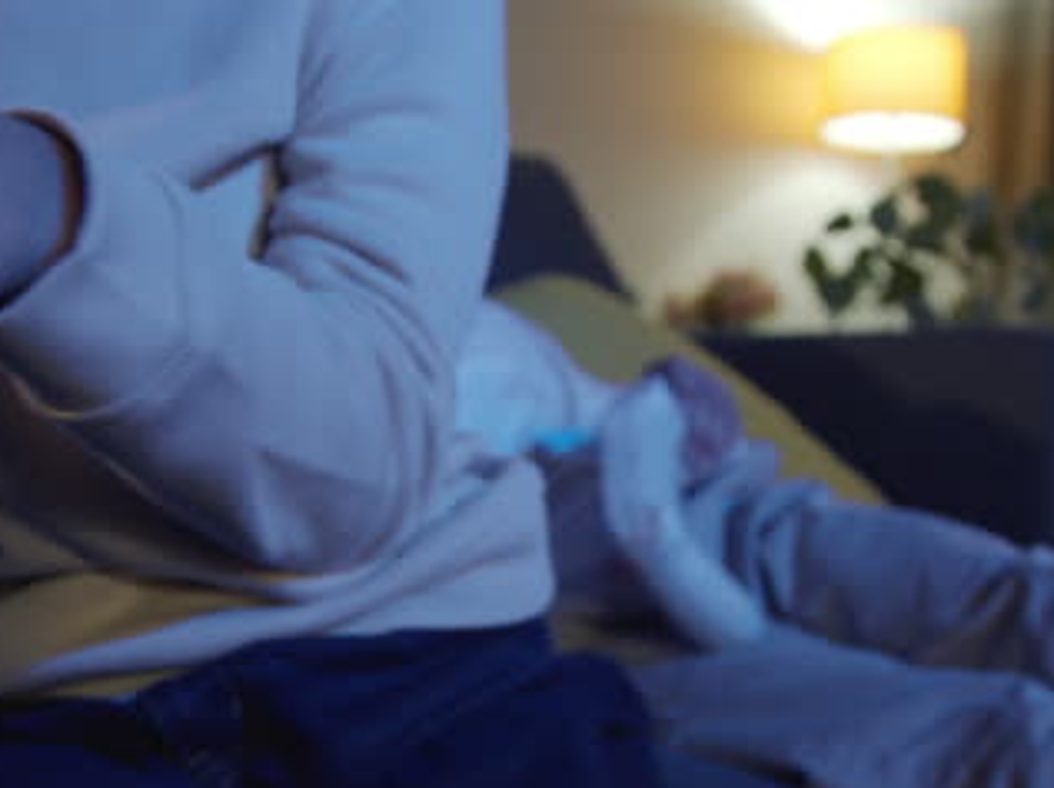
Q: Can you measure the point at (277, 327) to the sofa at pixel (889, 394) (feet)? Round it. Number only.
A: 4
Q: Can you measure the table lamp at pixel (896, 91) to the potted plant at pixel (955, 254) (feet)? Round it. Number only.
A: 1
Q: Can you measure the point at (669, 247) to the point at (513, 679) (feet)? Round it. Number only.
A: 6
